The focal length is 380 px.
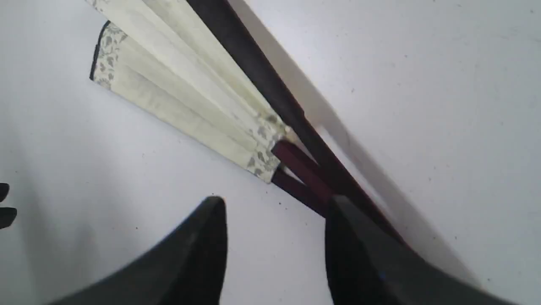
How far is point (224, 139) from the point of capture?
27.2 cm

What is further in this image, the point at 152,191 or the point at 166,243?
the point at 152,191

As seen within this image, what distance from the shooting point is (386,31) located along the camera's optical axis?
211 millimetres

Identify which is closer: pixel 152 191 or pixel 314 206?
pixel 314 206

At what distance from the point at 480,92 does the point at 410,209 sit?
2.79 inches

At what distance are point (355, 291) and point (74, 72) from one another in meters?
0.345

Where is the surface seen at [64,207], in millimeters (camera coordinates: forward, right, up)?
(381, -206, -75)

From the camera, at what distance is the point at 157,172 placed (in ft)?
1.020

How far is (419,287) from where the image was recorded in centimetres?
6.7

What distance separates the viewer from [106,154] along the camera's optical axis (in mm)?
341

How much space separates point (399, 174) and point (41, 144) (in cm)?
35.1

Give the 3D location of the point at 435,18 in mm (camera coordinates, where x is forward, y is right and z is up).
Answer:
(198, 82, 58)

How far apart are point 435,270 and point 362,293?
0.050 ft

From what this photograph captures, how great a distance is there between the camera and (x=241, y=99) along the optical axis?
240 millimetres

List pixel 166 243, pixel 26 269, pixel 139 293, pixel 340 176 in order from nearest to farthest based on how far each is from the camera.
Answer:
pixel 139 293
pixel 166 243
pixel 340 176
pixel 26 269

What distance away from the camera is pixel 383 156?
0.218 metres

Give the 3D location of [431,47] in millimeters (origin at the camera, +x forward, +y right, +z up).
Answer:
(200, 81, 43)

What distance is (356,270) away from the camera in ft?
0.279

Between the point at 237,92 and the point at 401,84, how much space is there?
9.8 centimetres

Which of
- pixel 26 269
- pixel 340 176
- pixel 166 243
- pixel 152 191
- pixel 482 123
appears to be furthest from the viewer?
pixel 26 269

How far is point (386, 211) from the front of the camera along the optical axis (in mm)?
220
